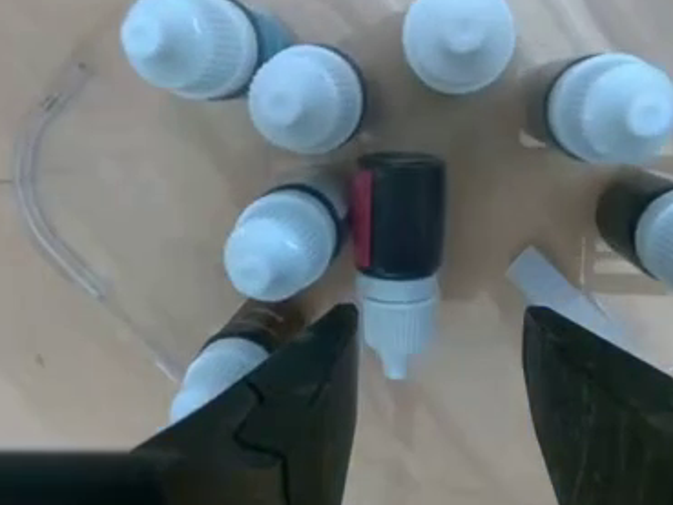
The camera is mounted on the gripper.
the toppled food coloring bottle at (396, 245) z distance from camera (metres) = 0.115
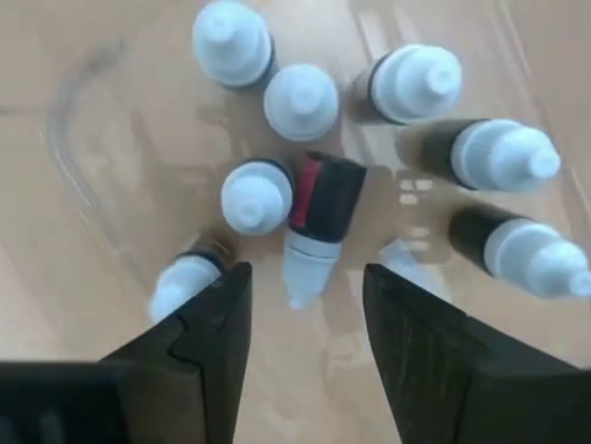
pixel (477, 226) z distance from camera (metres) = 0.119
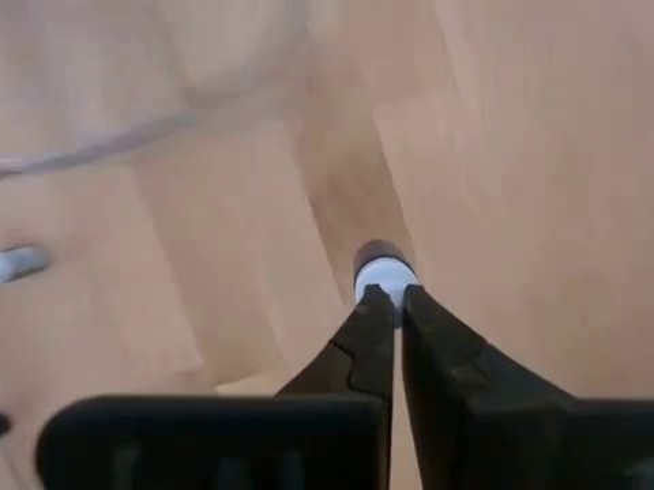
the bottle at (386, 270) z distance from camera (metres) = 0.117
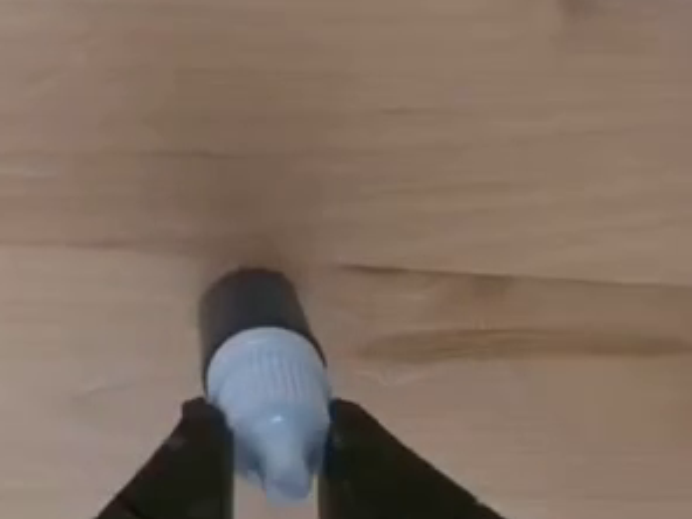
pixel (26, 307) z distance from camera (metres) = 0.125
